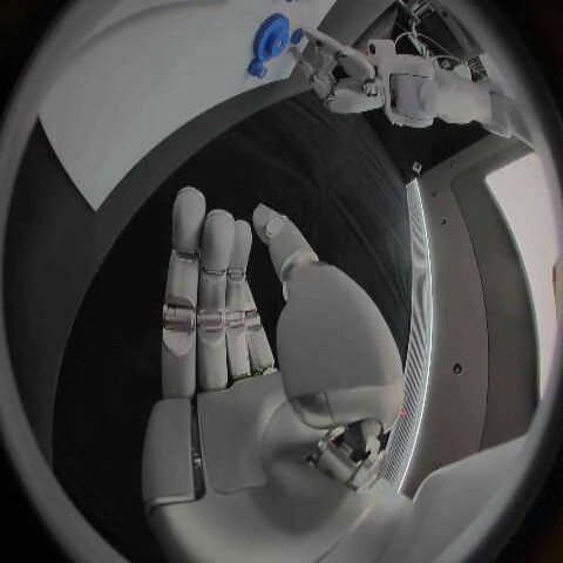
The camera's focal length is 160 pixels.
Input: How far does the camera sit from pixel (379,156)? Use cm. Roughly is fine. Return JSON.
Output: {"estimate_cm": 150}
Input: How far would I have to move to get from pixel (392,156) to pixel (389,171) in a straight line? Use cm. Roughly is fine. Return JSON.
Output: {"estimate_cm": 56}
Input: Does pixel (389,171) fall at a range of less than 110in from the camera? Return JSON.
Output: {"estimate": true}
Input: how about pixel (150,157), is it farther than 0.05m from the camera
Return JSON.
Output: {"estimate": true}
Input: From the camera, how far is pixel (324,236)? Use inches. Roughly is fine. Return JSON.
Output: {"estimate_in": 33}
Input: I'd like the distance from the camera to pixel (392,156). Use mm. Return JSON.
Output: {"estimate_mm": 1809}
